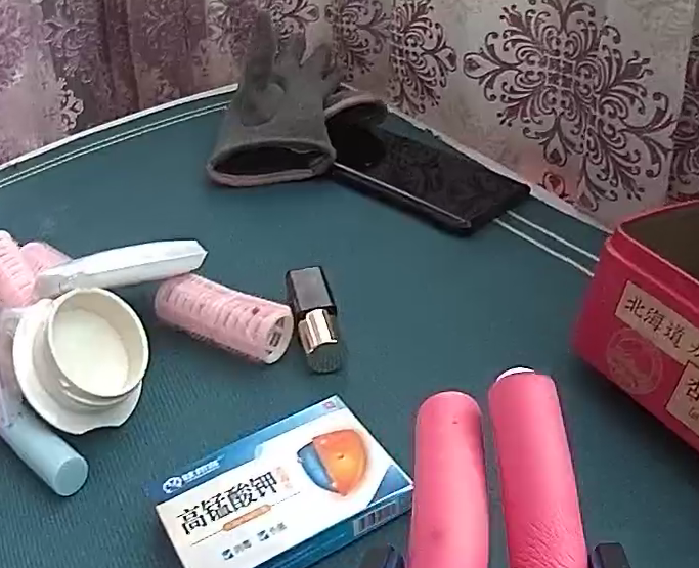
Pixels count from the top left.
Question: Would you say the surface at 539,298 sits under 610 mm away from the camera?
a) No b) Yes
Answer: b

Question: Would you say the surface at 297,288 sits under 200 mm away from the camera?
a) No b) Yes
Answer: a

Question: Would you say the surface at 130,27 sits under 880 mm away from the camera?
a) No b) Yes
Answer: b

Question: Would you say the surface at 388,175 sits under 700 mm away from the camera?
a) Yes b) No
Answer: a

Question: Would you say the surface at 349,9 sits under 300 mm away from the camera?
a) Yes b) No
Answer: b

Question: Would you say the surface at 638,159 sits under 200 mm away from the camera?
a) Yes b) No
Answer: b

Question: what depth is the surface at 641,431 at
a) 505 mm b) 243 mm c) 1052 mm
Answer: b

